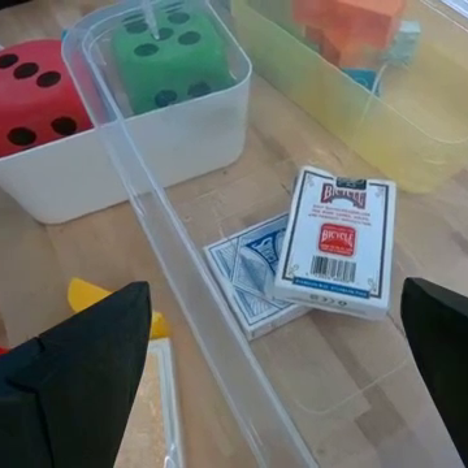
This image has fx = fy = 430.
- After a quarter turn clockwise of the image, which of the red die @ (27, 111) or the yellow block @ (85, 294) lies closer to the left edge?
- The yellow block
- If the yellow block @ (85, 294) shifted slightly right in the frame, would the horizontal distance between the yellow block @ (85, 294) and the green die @ (174, 70) shrink?
- Yes
- Suppose the red die @ (27, 111) is slid to the right in the camera's view while the gripper stays still. Relative to the gripper, is the red die @ (27, 111) moving away from it or toward it?
- Toward it
- If the arm must approach the green die @ (174, 70) from the side without crossing over the red die @ (27, 111) in the image, should it come from the right or left?
- Right
